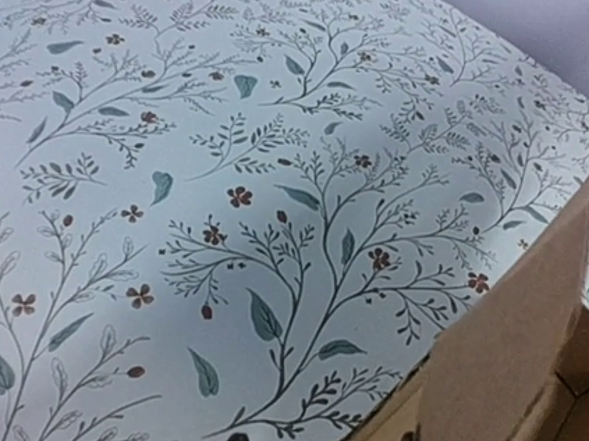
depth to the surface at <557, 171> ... 428 millimetres
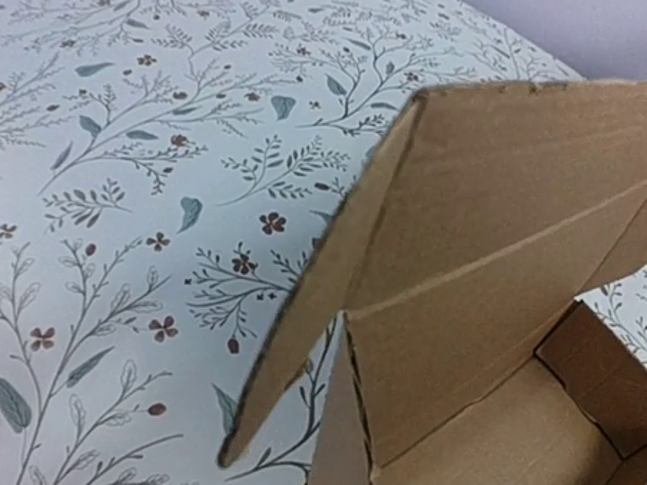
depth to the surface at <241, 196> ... 298 millimetres
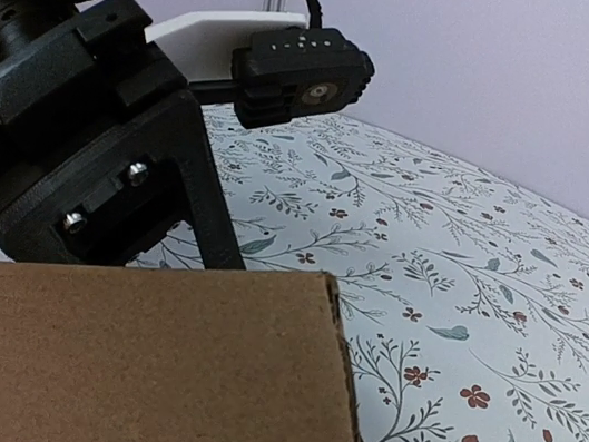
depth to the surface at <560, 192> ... 460 millimetres
